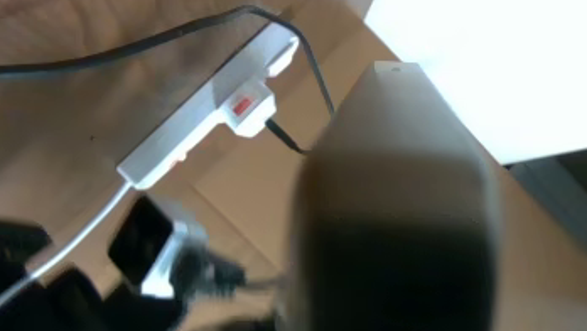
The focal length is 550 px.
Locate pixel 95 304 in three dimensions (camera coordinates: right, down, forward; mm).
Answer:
(-104, 74, 302)

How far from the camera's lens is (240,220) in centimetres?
95.4

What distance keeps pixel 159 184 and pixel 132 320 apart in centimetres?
49.4

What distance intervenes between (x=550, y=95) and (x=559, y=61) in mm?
75

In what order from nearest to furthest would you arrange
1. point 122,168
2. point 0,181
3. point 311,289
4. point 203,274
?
point 311,289, point 203,274, point 0,181, point 122,168

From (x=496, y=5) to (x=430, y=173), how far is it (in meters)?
0.641

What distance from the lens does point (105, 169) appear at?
50.1 cm

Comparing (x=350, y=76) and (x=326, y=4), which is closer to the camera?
(x=326, y=4)

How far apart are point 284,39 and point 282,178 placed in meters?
0.459

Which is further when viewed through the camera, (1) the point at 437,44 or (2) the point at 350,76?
(2) the point at 350,76

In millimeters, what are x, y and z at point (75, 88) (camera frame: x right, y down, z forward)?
(-119, -42, 330)

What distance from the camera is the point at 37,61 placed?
278mm

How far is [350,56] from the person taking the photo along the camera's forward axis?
0.965 meters

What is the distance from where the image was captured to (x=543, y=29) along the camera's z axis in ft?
1.911

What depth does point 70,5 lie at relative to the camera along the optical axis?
0.261m

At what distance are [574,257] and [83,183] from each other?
2.685ft

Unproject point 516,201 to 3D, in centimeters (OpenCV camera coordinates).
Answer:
(39.8, 6.3, 93.1)

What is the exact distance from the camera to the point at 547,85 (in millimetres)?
656

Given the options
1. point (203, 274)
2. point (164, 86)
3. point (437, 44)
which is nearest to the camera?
point (203, 274)

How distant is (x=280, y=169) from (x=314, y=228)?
914 millimetres

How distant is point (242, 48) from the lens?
0.521 metres

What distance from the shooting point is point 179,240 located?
284 millimetres

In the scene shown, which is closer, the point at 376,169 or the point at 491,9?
the point at 376,169
